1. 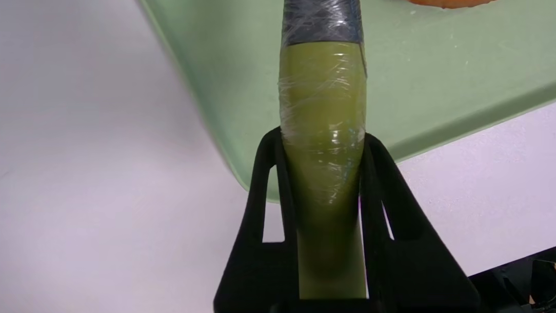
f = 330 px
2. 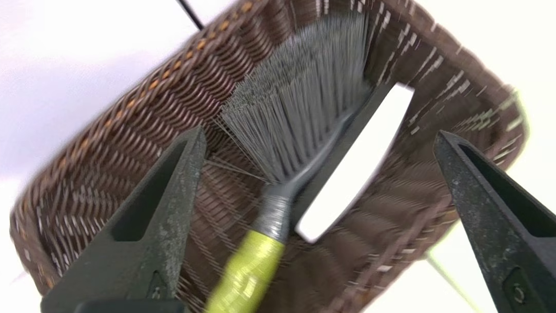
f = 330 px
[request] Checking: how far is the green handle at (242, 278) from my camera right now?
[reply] Roughly 210 mm
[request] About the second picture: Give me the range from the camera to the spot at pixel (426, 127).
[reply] Roughly 259 mm
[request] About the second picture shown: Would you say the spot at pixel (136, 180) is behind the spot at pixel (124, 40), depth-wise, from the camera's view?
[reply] Yes
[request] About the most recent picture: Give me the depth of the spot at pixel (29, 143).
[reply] Roughly 209 mm
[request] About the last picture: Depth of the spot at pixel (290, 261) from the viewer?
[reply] Roughly 287 mm
